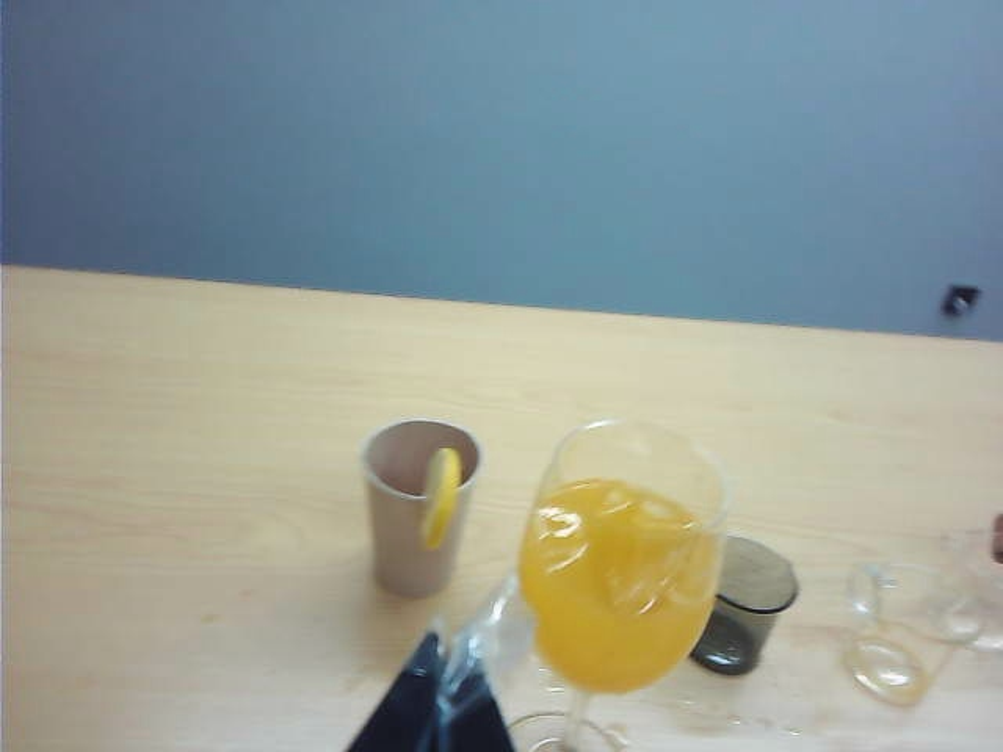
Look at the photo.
Input: How big is the beige cylindrical cup along its longest side? Measure in inches. Return JSON.
Output: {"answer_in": 4.2}
